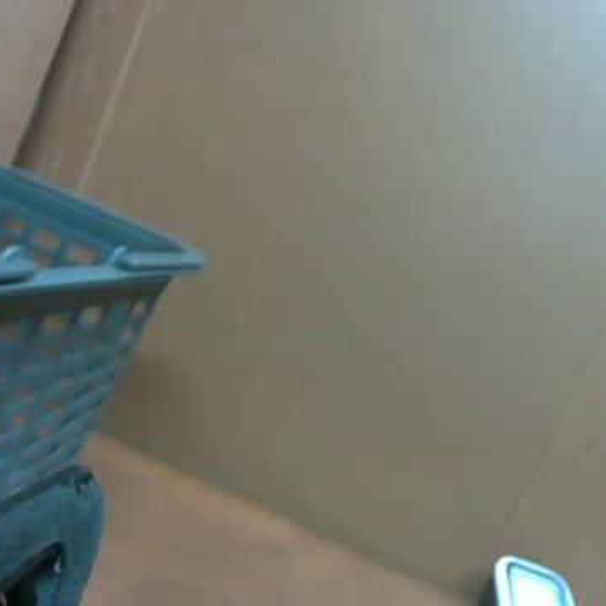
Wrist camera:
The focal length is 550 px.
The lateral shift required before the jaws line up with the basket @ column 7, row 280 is 0.17 m left.
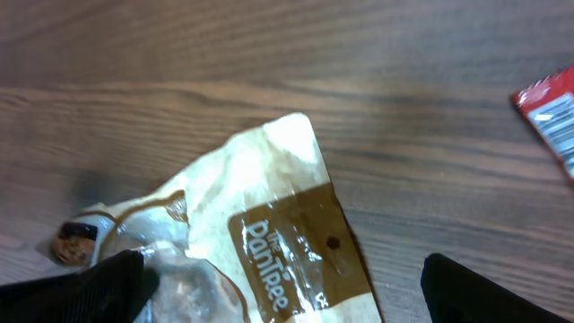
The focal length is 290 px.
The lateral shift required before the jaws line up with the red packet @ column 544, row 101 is 0.11 m right.
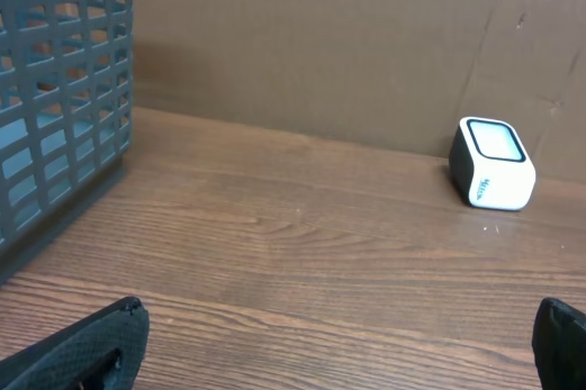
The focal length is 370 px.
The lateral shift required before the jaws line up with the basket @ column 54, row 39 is 0.20 m left.
